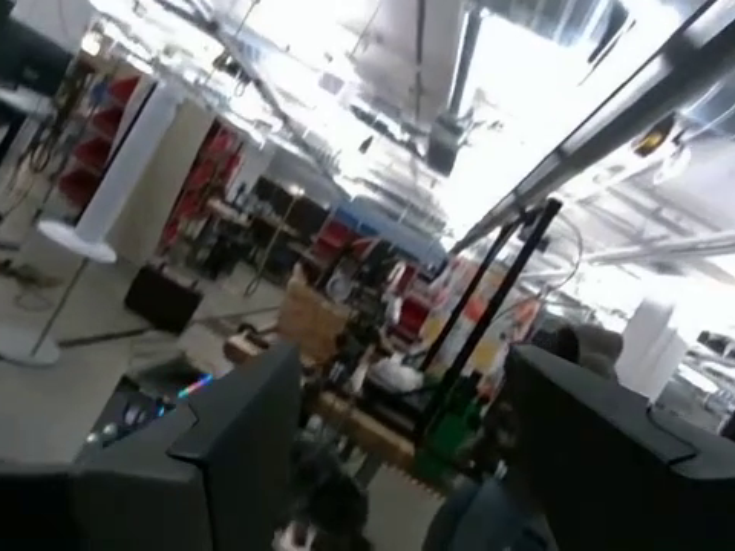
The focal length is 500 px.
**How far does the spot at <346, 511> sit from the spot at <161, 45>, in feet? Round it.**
~19 feet

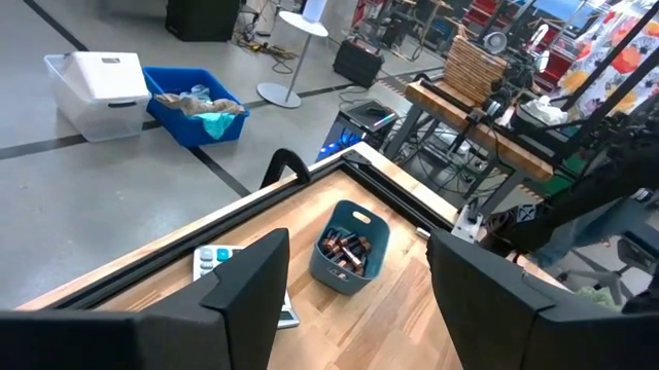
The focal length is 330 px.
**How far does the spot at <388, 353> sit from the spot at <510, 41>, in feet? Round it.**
~8 feet

